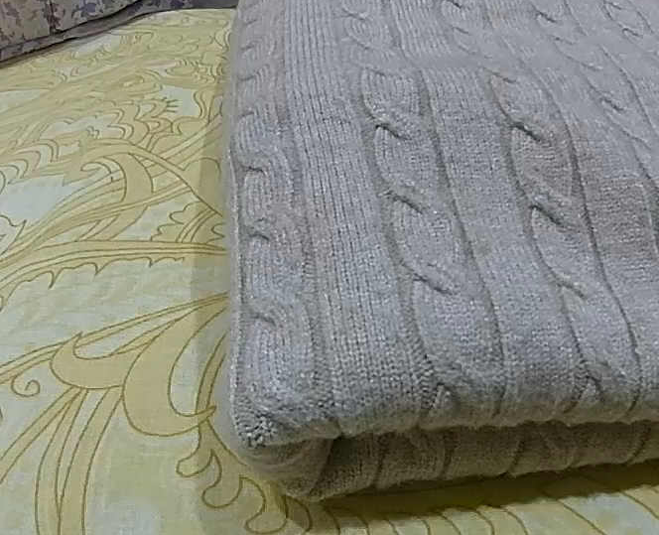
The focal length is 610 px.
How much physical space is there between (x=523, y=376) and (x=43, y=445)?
0.103 meters

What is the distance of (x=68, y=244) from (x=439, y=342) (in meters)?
0.124

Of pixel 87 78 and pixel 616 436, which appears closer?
pixel 616 436

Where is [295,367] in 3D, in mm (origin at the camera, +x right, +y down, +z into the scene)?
(-5, 16, 96)

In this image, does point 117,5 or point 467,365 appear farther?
point 117,5

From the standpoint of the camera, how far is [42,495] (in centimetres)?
11.4

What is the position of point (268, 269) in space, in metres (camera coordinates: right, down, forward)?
(-0.011, 0.000, 0.108)

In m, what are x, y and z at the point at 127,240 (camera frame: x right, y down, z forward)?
(-0.059, -0.009, 0.173)

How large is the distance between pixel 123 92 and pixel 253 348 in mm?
186

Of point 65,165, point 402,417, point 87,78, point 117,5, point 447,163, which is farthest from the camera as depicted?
point 117,5

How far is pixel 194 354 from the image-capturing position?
14.1 cm

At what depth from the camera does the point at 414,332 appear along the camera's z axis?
0.099 m

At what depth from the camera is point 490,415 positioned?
0.100 metres

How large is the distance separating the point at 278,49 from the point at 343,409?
0.101 metres

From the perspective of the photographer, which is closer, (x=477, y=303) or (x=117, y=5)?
(x=477, y=303)

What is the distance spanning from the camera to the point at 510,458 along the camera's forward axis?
0.112m

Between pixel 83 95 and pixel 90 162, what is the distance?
0.199 feet

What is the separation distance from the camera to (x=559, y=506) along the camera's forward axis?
0.365 feet

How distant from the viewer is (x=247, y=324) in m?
0.102

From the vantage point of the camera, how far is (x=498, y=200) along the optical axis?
0.388 ft

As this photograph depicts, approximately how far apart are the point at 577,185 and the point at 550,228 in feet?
0.044

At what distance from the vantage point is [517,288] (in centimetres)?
10.7

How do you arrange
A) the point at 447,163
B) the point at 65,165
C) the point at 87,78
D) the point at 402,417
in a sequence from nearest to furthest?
the point at 402,417
the point at 447,163
the point at 65,165
the point at 87,78
